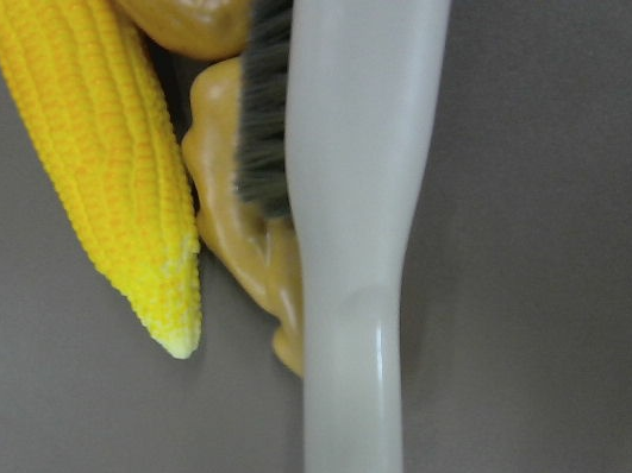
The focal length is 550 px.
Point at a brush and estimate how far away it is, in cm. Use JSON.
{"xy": [343, 133], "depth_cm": 11.1}
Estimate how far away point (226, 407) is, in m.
0.23
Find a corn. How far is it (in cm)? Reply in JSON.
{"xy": [83, 86], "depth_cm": 19.2}
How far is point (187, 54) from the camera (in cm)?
18.9
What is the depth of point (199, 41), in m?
0.18
